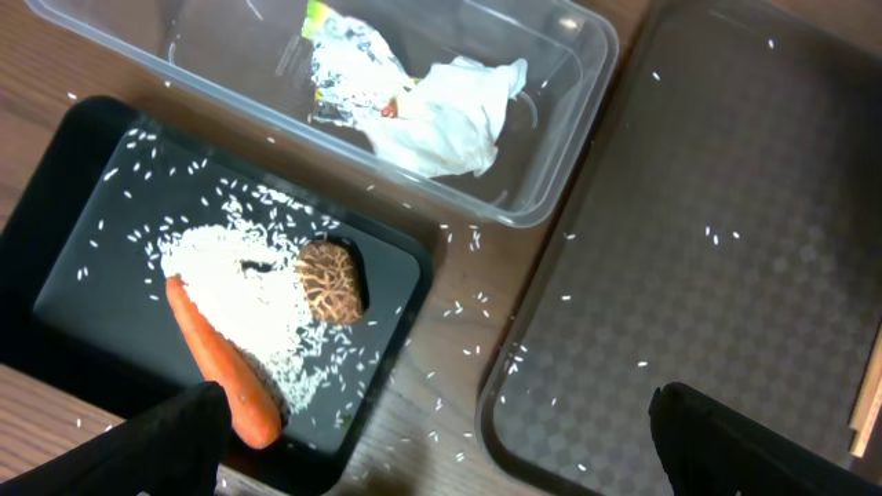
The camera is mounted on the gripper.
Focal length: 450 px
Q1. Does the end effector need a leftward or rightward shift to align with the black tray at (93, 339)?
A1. Left.

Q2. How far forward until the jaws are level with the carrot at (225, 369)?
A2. Approx. 17.0cm.

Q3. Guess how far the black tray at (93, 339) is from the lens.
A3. Approx. 32.9cm.

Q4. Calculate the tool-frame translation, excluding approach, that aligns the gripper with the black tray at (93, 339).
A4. 26.1cm to the left and 13.4cm down.

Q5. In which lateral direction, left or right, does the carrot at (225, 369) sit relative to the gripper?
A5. Left.

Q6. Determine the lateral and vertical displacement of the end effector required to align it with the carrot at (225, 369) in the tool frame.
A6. 15.3cm to the left and 14.0cm down.

